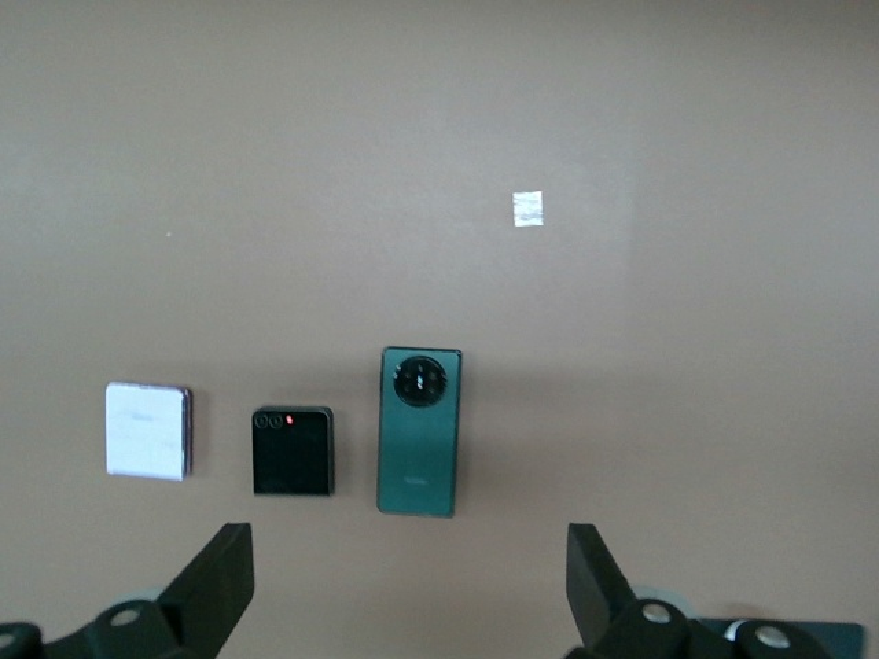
real length of the phone near (419,376)? Report lengths in centimeters. No need to be exact.

15

Can the hand, opened 4cm, get around the phone near (419,376)?

nope

